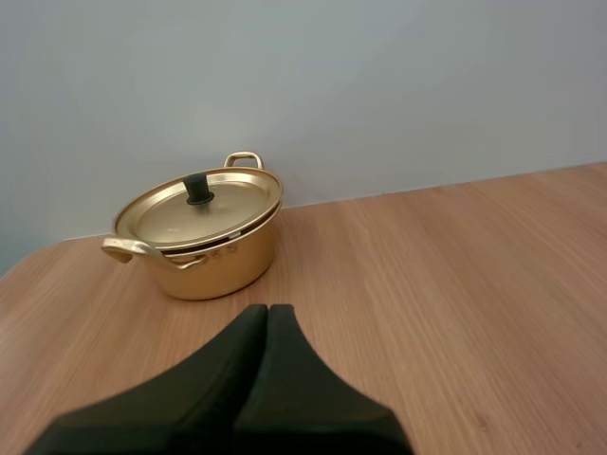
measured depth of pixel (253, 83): 16.7 inches
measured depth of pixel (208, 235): 12.4 inches
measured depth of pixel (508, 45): 16.6 inches
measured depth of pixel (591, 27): 16.5 inches
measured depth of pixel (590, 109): 18.4 inches
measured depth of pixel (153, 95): 16.6 inches
